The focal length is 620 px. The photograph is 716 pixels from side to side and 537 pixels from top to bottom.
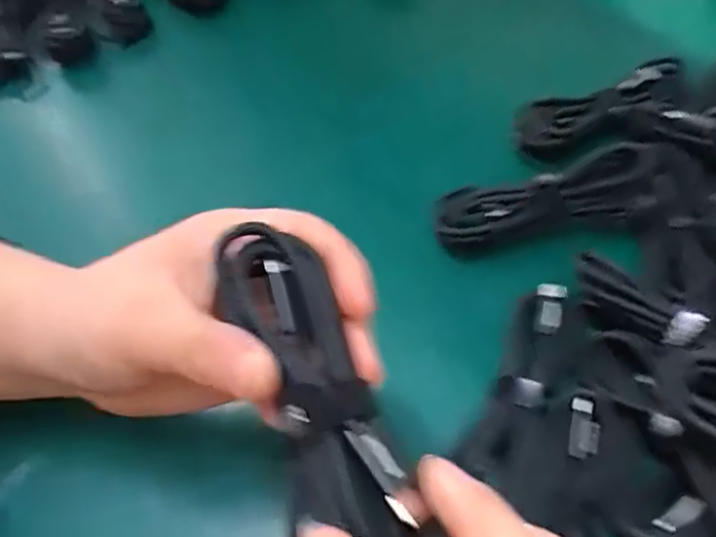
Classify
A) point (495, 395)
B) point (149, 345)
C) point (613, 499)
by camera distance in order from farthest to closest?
point (495, 395)
point (613, 499)
point (149, 345)

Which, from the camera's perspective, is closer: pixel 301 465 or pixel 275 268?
pixel 301 465

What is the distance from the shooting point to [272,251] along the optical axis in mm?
189

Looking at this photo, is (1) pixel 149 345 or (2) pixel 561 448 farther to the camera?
(2) pixel 561 448

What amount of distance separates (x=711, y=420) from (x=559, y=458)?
0.200ft

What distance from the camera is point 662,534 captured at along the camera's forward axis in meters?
0.221

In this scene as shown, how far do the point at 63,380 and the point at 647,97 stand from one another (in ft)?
1.085

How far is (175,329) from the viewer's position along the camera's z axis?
7.19 inches

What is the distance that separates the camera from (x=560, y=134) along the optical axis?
34.4cm

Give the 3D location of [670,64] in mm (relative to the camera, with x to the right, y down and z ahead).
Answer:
(188, -122, 360)

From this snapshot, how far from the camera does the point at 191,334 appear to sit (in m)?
0.180

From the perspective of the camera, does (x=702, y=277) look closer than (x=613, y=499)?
No

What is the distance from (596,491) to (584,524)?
1.3 cm

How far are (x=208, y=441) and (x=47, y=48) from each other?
0.301 meters

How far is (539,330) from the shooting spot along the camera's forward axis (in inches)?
10.85

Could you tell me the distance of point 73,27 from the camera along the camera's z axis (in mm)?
419

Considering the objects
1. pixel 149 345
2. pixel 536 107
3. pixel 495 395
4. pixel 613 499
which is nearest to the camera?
pixel 149 345

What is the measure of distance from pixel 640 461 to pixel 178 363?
18.2 centimetres

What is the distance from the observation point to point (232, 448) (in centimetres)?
29.4

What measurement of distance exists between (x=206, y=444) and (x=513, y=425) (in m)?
0.142

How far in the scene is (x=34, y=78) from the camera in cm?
42.8

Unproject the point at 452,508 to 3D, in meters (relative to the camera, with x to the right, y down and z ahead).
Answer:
(0.021, 0.053, 0.139)

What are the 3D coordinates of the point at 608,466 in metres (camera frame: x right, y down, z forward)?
(0.098, 0.078, 0.240)
